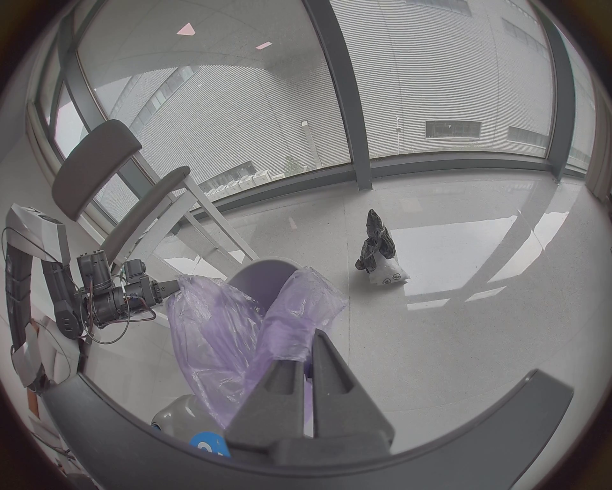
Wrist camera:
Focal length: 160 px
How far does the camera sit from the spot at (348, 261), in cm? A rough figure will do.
51

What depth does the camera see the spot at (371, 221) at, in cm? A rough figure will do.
38

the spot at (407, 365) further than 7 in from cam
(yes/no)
yes

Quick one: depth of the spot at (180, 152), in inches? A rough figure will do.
30

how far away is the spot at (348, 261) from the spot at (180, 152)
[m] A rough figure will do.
1.09

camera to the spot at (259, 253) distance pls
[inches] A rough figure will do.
26

